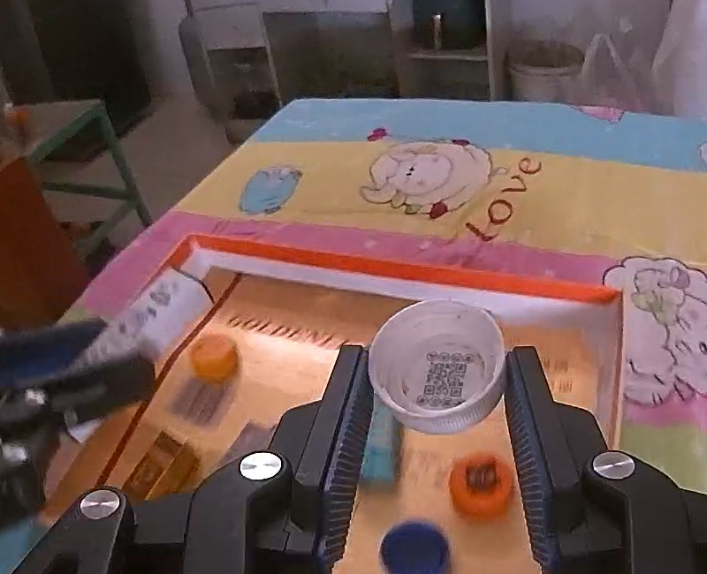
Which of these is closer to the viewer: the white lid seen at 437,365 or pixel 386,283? The white lid seen at 437,365.
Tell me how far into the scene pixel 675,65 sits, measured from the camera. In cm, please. Approx. 117.8 centimetres.
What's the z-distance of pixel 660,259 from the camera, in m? Approx. 0.328 metres.
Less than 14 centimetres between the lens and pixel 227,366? Nope.
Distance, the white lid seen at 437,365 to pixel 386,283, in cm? Approx. 21.6 centimetres.
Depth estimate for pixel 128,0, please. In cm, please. Approx. 253.9 centimetres.
